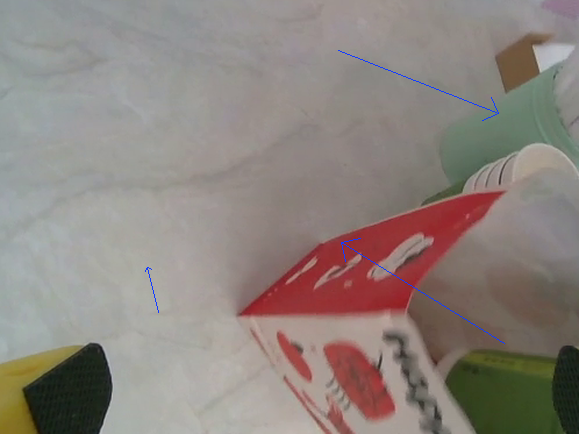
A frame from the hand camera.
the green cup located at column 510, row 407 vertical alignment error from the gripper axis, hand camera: 5 inches down
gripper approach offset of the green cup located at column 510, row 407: 4 inches
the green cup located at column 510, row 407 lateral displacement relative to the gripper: 4 inches to the right
